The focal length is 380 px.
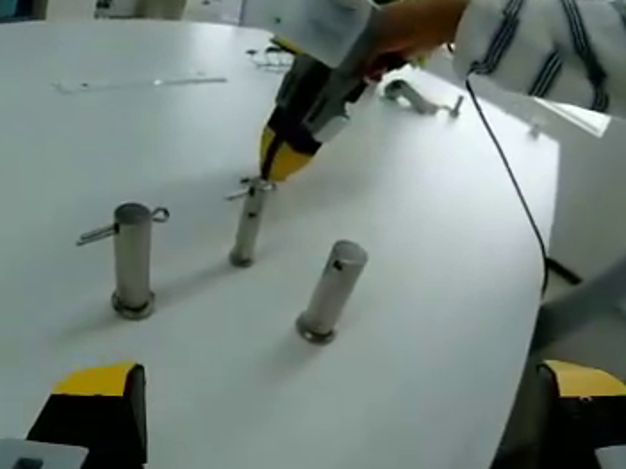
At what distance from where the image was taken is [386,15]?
0.851 feet

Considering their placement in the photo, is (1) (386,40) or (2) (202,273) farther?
(1) (386,40)

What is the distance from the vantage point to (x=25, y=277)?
0.183 m

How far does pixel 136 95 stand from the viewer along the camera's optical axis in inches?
17.57

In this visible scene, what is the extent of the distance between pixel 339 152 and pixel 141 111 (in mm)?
262

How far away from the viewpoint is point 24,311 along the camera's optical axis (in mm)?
166

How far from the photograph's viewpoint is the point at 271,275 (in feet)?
0.866

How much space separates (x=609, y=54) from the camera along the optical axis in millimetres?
199

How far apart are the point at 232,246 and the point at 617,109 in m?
0.338

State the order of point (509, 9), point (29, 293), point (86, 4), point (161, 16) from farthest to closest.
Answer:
point (161, 16) → point (86, 4) → point (509, 9) → point (29, 293)

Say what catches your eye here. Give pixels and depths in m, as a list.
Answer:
- pins (330, 289): 0.204 m

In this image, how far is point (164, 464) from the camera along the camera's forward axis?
0.138 m

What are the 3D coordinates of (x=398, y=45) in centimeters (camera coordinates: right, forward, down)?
(6.9, 27.2, -15.2)

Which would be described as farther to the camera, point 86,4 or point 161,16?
point 161,16

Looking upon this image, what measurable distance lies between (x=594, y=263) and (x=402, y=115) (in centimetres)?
203.8

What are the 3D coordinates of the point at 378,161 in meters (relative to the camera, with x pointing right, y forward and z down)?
(0.091, 0.506, -0.100)

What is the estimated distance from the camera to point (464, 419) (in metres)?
0.203

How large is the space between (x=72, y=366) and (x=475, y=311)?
0.977ft
